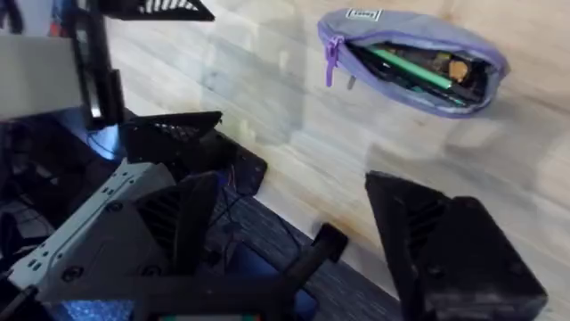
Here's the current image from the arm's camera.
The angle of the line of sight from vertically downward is 31°.
